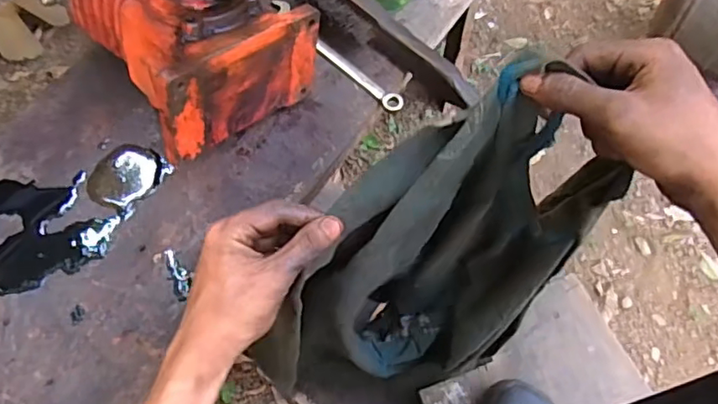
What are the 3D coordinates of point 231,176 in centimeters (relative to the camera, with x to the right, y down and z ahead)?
(-11.7, -2.3, 53.1)

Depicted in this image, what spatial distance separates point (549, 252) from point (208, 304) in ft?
0.876

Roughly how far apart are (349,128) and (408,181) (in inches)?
6.93

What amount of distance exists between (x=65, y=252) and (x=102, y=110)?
148 millimetres

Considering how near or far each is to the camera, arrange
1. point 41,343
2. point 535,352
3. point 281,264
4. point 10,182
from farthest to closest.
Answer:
point 535,352, point 10,182, point 41,343, point 281,264

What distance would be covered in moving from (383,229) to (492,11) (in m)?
0.883

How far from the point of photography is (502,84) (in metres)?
0.364

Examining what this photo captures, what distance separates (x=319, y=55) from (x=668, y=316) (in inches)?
27.37

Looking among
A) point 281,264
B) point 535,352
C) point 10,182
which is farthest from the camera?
point 535,352

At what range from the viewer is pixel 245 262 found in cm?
38.8

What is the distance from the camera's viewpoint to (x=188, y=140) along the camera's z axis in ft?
1.526

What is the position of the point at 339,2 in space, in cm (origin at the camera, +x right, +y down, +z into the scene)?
(-2.0, -19.8, 57.7)

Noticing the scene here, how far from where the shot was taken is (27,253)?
495 mm

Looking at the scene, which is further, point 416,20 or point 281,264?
point 416,20

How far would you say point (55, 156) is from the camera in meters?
0.538

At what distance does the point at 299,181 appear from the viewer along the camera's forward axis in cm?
53.2

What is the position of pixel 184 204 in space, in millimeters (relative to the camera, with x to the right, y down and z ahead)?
(-158, 2, 521)

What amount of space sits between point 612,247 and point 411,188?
2.272ft

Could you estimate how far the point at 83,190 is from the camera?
1.728ft

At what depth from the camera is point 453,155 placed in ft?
1.258

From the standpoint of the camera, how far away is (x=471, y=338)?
540 millimetres

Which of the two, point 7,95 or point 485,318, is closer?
point 485,318

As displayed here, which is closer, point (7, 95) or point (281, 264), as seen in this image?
point (281, 264)
